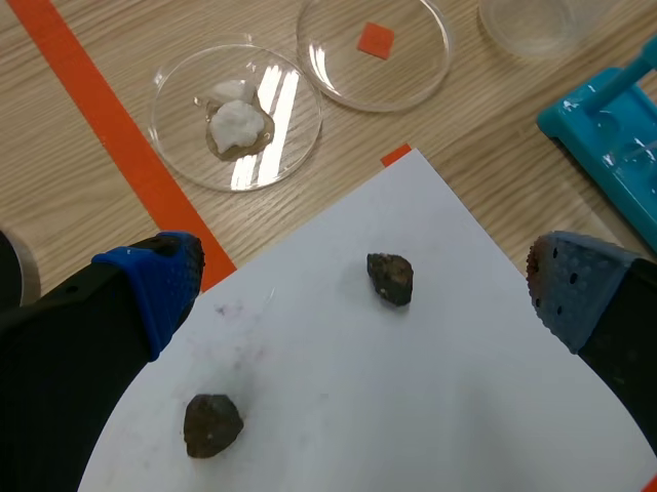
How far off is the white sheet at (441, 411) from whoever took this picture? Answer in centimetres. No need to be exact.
19 centimetres
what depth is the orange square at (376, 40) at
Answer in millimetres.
240 millimetres
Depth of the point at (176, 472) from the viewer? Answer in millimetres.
176 millimetres
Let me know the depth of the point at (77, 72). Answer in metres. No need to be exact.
0.22 metres
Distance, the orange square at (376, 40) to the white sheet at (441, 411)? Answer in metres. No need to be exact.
0.21 metres
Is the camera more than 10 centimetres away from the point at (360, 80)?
yes
